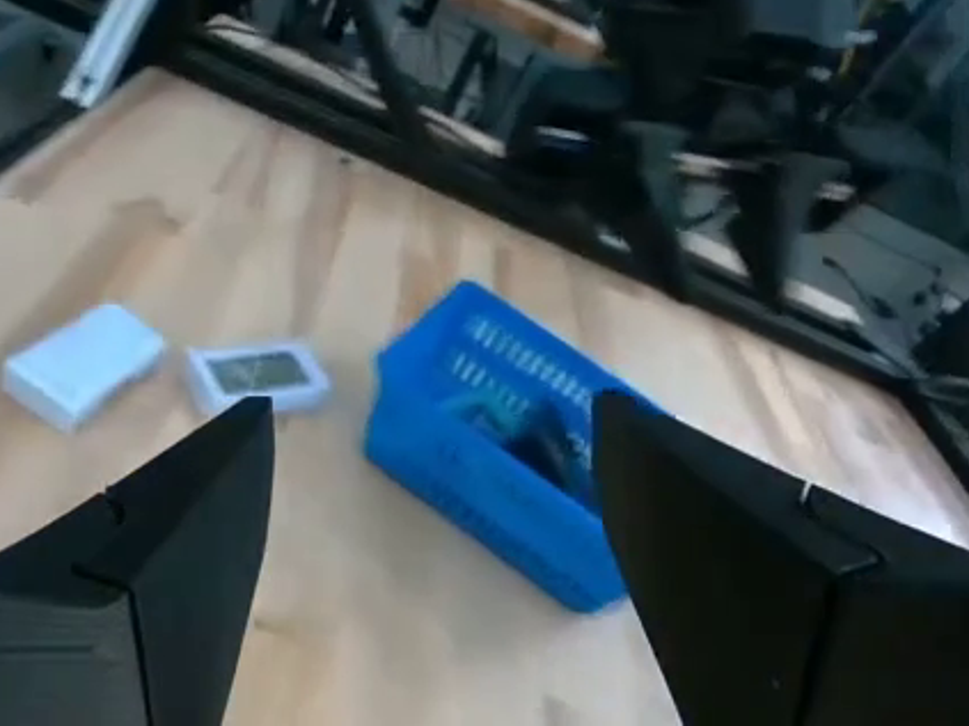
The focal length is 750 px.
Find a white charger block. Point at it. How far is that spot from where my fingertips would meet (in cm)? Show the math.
Where the fingertips would meet: pixel (451, 434), depth ≈ 10.9 cm
White charger block: pixel (99, 351), depth ≈ 31.4 cm
Forward = object depth − fingertip depth = 31.4 − 10.9 = 20.5 cm
Right of the fingertips ≈ -12.9 cm
Down from the fingertips ≈ 0.0 cm
Distance = √(forward² + right² + down²) = √(20.5² + (-12.9)² + 0.0²) = 24.2 cm
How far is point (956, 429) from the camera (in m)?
0.635
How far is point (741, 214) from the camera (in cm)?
36.8
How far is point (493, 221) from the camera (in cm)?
61.8
